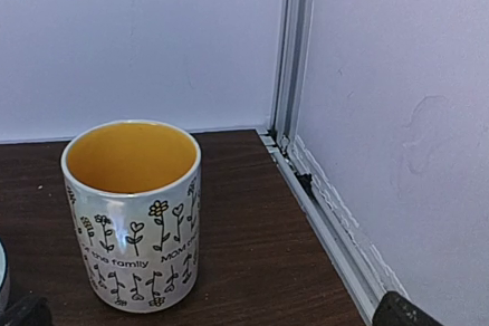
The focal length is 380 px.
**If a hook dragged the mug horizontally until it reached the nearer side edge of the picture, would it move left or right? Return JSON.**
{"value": "left"}

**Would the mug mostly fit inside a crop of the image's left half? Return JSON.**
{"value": "yes"}

